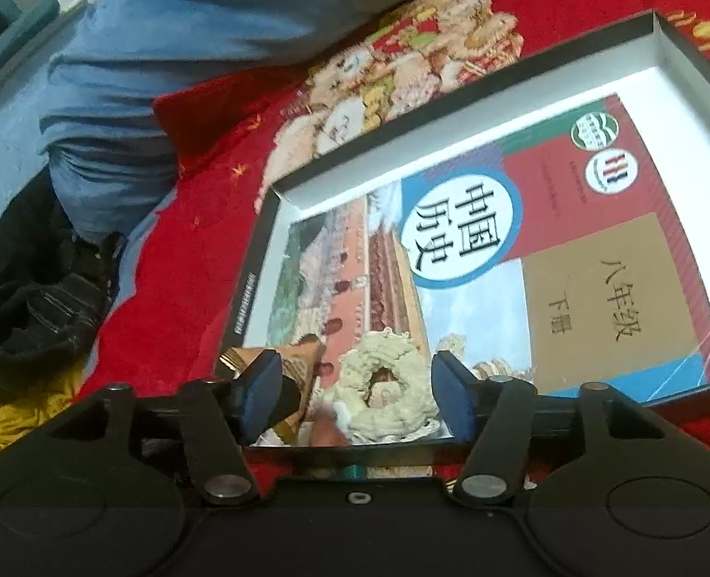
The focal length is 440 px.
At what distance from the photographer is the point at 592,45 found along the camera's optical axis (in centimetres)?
20.6

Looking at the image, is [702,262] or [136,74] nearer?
[702,262]

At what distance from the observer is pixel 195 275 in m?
0.42

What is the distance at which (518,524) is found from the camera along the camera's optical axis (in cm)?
4.9

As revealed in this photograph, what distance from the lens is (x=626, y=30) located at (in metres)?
0.19

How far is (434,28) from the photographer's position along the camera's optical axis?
404 mm

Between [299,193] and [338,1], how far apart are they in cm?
28.3

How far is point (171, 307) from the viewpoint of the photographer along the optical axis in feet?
1.36

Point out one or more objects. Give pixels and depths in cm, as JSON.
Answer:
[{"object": "cream knitted scrunchie", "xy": [381, 383], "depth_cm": 21.1}]

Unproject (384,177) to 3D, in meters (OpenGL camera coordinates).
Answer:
(0.021, 0.080, -0.307)

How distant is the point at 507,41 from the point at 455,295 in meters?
0.24

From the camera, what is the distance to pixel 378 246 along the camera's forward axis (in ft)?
0.92

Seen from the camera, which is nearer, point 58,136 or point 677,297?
point 677,297

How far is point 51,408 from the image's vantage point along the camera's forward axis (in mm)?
492

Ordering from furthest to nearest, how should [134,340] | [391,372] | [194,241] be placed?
[194,241] → [134,340] → [391,372]

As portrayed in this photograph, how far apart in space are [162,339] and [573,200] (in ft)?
1.19

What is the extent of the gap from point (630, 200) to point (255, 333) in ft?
0.81

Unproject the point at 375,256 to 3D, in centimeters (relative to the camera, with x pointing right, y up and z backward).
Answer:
(1.3, 2.1, -27.7)
